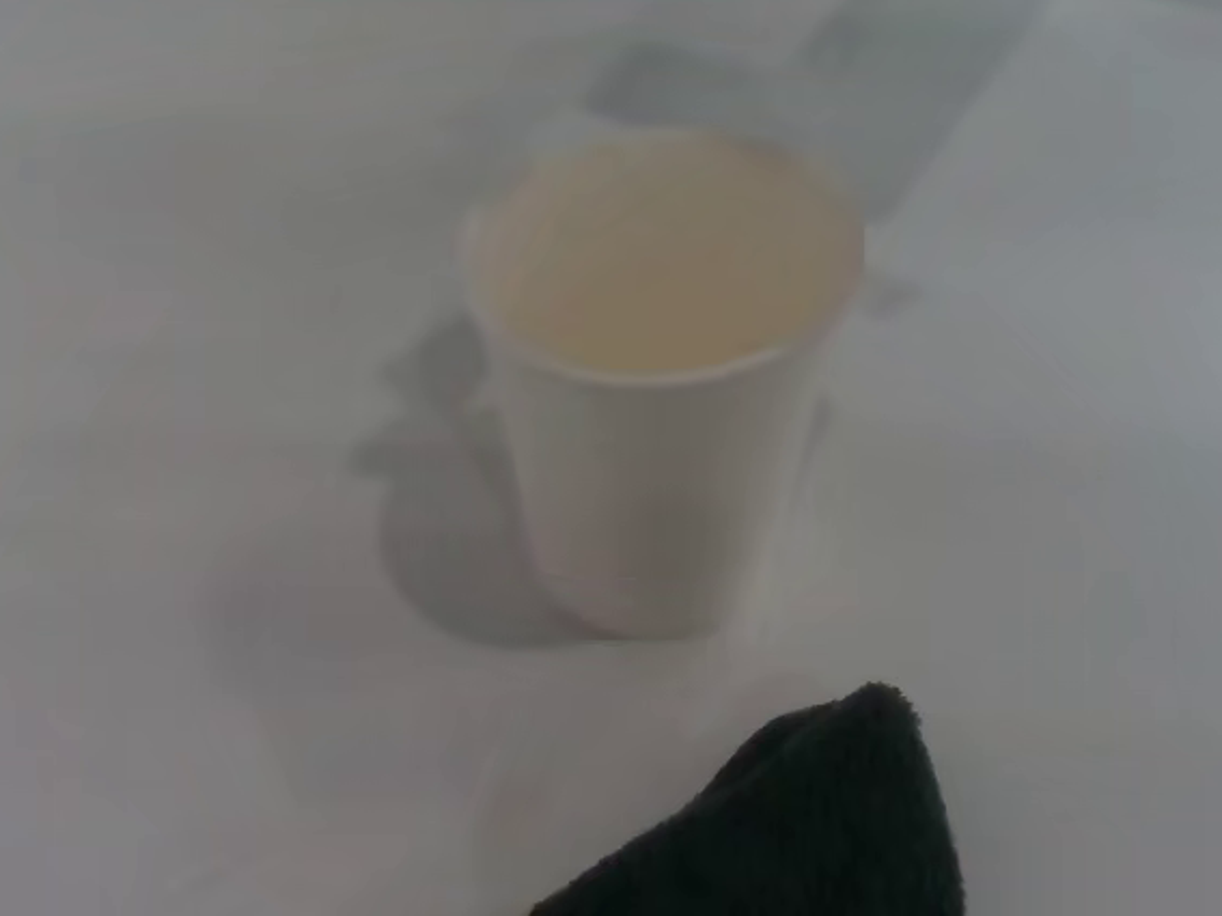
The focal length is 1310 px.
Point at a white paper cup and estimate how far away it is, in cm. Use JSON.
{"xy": [654, 473], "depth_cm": 22.3}
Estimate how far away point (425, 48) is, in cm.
44.6
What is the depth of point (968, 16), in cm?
45.9
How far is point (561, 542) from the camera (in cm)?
25.3
